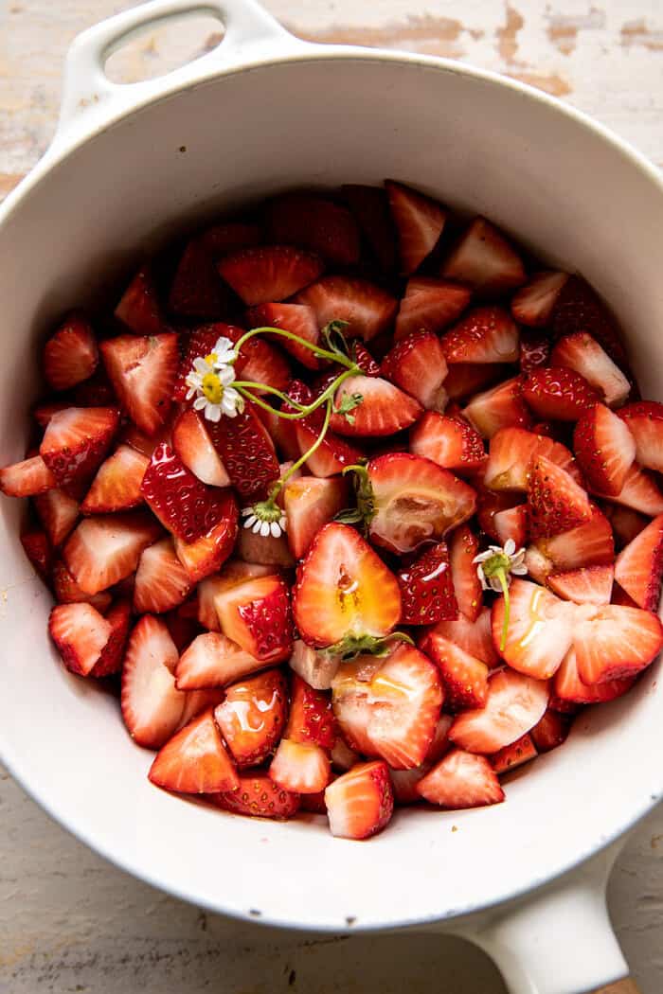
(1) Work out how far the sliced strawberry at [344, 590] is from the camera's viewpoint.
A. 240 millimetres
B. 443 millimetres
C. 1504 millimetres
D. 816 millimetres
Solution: B. 443 millimetres
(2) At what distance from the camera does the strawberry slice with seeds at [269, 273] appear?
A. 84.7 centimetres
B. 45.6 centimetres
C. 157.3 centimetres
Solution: B. 45.6 centimetres
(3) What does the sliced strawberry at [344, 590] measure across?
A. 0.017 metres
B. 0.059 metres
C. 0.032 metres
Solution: C. 0.032 metres
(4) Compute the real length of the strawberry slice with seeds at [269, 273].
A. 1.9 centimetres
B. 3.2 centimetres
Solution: B. 3.2 centimetres
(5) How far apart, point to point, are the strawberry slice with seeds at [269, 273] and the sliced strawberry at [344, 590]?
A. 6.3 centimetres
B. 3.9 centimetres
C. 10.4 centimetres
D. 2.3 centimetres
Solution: C. 10.4 centimetres
